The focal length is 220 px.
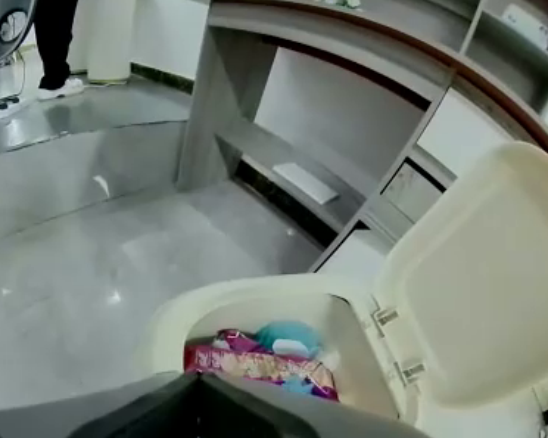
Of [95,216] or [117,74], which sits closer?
[95,216]

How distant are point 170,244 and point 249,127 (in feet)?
1.808

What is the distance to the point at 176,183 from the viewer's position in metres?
0.948

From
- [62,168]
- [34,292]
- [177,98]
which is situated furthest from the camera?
[177,98]

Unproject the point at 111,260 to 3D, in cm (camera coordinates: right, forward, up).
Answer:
(-47.9, 53.3, -10.7)

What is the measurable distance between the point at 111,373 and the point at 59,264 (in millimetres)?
375

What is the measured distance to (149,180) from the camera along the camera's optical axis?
2.766 feet

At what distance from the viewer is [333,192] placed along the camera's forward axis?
0.764 m

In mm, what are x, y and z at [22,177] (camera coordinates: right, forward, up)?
(-724, 406, 181)

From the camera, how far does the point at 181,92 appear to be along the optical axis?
50.58 inches

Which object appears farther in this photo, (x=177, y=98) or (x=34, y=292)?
(x=177, y=98)

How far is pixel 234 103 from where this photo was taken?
33.14 inches

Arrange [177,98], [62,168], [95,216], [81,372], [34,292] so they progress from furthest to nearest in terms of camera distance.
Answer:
1. [177,98]
2. [95,216]
3. [62,168]
4. [34,292]
5. [81,372]

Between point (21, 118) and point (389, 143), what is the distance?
1.379m

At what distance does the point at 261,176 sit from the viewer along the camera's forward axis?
1.142 meters

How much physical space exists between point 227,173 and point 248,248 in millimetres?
446

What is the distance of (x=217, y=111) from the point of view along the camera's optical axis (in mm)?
800

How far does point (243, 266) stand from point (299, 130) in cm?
60.7

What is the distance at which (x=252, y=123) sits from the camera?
902mm

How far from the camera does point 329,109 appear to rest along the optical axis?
34.18 inches

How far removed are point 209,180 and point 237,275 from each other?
0.516 metres

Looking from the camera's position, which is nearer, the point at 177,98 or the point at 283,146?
the point at 283,146

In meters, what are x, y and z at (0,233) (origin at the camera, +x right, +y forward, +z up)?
(-0.866, 0.377, 0.014)
